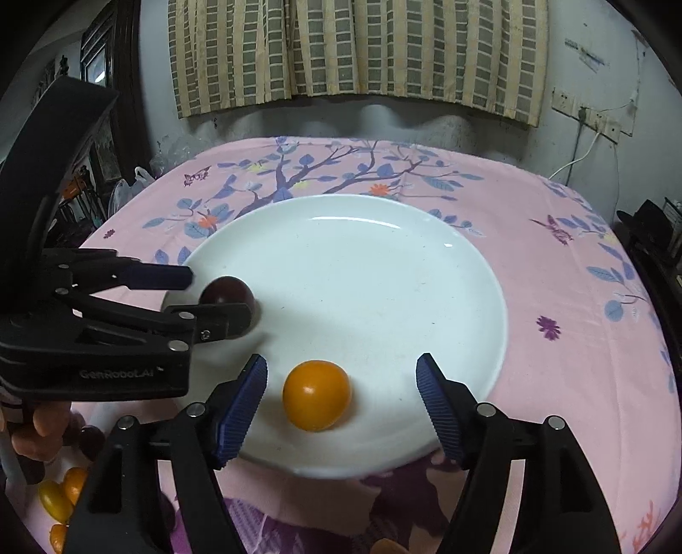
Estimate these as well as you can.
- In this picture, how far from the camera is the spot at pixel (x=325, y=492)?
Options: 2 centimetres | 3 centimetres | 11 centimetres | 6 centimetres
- 11 centimetres
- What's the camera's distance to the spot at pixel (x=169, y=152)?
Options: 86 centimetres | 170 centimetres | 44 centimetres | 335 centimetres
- 86 centimetres
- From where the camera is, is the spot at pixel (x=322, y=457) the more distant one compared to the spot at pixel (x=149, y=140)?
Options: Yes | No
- No
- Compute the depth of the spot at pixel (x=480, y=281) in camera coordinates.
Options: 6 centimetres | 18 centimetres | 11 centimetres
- 18 centimetres
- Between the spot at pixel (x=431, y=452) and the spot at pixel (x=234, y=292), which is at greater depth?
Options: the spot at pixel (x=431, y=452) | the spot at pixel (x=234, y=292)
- the spot at pixel (x=234, y=292)
